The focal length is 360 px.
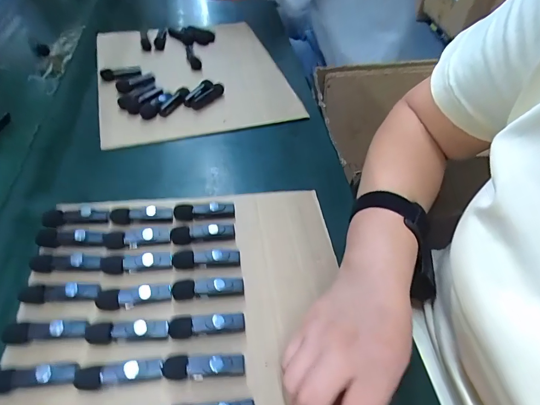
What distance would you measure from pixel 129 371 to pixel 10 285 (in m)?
0.153

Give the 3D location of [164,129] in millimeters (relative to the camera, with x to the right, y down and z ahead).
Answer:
(-153, -106, 509)

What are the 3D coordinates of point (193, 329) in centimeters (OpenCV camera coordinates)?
(-6.6, 10.8, 30.0)

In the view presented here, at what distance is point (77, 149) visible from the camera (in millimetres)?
461

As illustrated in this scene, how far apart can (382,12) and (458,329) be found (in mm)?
754

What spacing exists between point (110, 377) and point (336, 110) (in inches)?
28.10

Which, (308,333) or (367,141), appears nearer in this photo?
(308,333)

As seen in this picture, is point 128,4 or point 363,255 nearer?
point 363,255

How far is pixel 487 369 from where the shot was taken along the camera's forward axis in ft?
0.810

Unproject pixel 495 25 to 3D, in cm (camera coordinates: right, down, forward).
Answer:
(16.6, -13.0, 27.0)

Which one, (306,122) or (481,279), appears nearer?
(481,279)

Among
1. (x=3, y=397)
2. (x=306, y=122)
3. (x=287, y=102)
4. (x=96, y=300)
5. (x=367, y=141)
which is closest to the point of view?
(x=3, y=397)

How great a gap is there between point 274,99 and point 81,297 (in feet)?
1.745

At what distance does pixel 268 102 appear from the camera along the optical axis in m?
0.717

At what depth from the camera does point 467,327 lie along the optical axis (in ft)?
0.879

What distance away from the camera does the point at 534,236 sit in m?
0.218

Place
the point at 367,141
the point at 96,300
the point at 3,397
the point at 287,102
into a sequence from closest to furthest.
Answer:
the point at 3,397 < the point at 96,300 < the point at 287,102 < the point at 367,141

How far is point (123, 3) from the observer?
801mm

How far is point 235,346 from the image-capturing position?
0.303 m

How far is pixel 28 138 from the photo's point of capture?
49.3 centimetres

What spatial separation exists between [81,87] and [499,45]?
585 mm

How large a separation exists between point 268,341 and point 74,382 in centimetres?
15.6

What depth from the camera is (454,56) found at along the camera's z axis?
29.9 centimetres
